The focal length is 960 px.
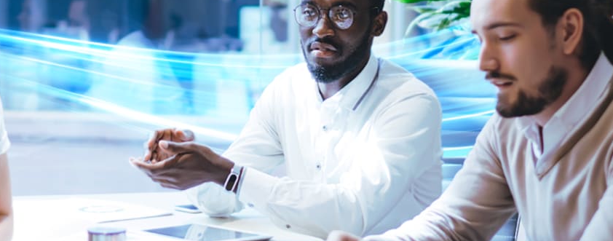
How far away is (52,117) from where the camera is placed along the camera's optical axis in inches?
197

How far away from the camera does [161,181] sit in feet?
8.20

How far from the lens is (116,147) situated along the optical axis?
513cm

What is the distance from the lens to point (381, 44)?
4.79 metres

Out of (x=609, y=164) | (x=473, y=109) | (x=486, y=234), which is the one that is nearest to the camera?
(x=609, y=164)

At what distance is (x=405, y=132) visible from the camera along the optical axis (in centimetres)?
269

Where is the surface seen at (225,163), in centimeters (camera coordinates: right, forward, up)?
(-21, 251, -11)

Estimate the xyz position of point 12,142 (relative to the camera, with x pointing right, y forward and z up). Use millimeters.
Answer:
(-1568, 5053, -118)

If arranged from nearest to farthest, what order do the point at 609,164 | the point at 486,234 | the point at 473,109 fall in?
the point at 609,164 → the point at 486,234 → the point at 473,109

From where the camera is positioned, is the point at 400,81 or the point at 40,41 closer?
the point at 400,81

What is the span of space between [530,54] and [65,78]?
11.5 feet

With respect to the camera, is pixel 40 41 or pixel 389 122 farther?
pixel 40 41

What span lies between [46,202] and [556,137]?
5.03 ft

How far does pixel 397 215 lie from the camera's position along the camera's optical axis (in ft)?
8.94

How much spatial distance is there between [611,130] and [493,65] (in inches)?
10.2

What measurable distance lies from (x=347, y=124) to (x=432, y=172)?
0.29 m

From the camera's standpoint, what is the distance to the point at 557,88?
193cm

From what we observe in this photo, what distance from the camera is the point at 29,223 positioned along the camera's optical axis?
2.44 meters

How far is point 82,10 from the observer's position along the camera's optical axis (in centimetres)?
501

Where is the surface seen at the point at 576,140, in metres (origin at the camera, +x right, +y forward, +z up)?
(0.52, 1.90, -0.04)

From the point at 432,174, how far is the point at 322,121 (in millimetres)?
369

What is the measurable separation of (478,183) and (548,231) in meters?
0.23
